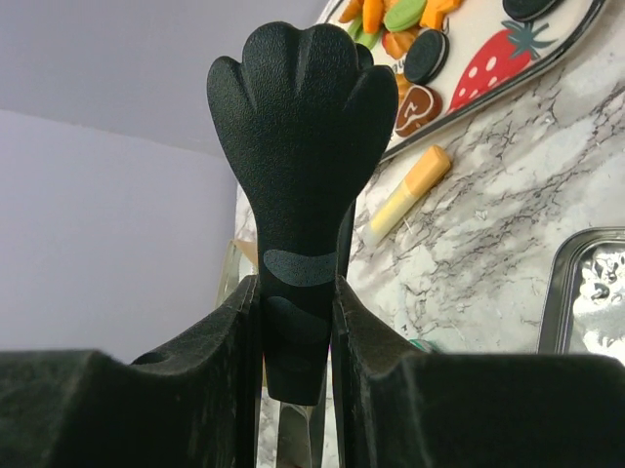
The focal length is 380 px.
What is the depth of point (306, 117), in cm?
8.7
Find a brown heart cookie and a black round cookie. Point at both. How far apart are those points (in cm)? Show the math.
Brown heart cookie: at (422, 106), depth ~ 32.7 cm
Black round cookie: at (428, 53), depth ~ 32.8 cm
Gap in the image plane ~ 4.8 cm
Depth gap = 32.8 - 32.7 = 0.1 cm
Straight-line distance = sqrt(gap in the image plane**2 + depth gap**2) = sqrt(4.8**2 + 0.1**2) = 4.8 cm
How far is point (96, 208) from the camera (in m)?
0.776
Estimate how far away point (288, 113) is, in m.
0.086
